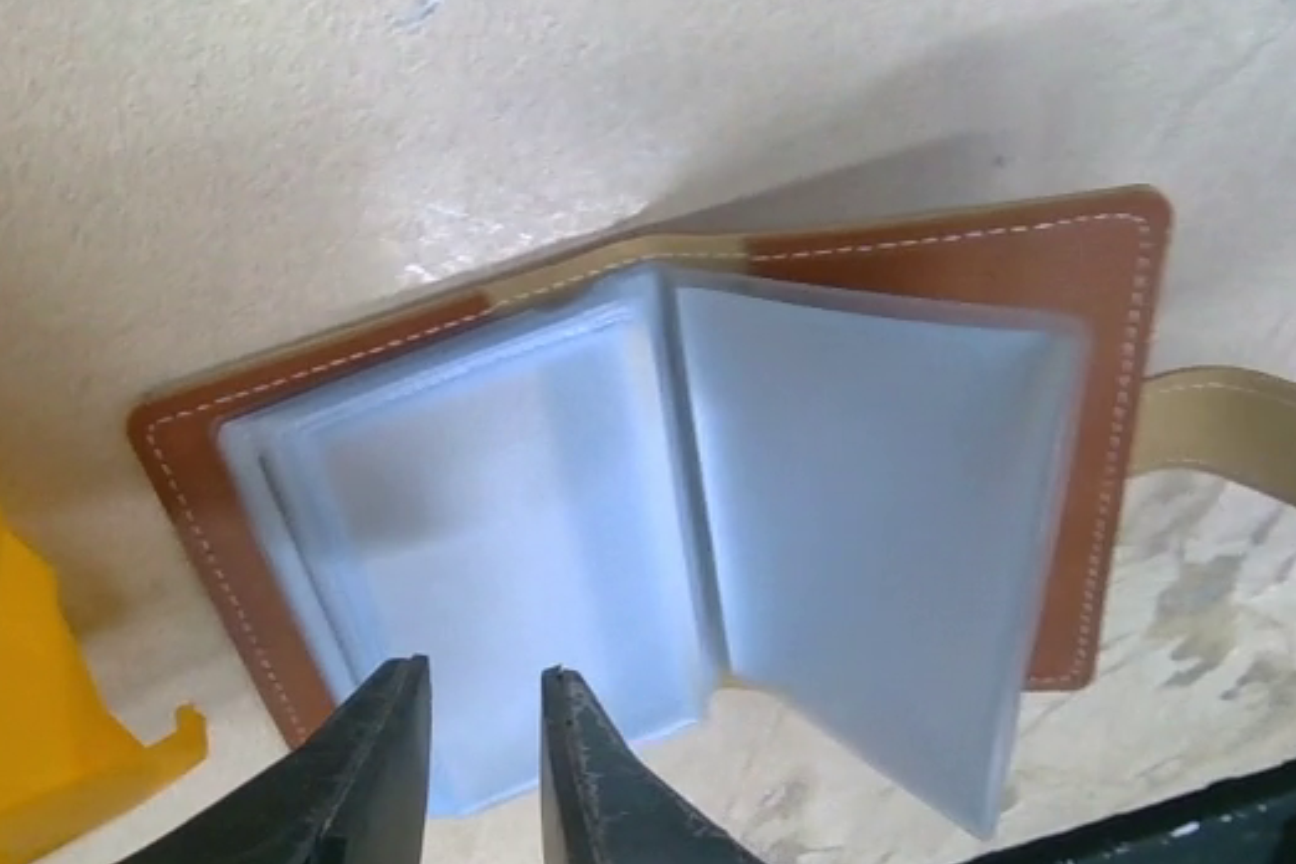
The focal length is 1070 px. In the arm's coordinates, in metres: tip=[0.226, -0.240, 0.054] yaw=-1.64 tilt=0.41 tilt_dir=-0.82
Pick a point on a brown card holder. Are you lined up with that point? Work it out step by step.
Brown card holder: at (1061, 254)
Where the gripper would land: (433, 559)
Error right in the picture ≈ 0.088 m
Error up in the picture ≈ 0.051 m
Picture right, in the arm's axes = (cos(yaw), sin(yaw)) = (cos(-1.64), sin(-1.64)) = (-0.069, -0.998)
Picture up, in the arm's axes = (-sin(yaw), cos(yaw)) = (0.998, -0.069)
Move = error right * picture right + error up * picture up = 0.088 * (-0.069, -0.998) + 0.051 * (0.998, -0.069) = (0.045, -0.091) m
New position = tip + move = (0.226, -0.240) + (0.045, -0.091) = (0.271, -0.331) m
Length of the move = sqrt(0.045^2 + (-0.091)^2) = 0.102 m
Lined up (within 0.02 m)? 0.102 >= 0.02, so no
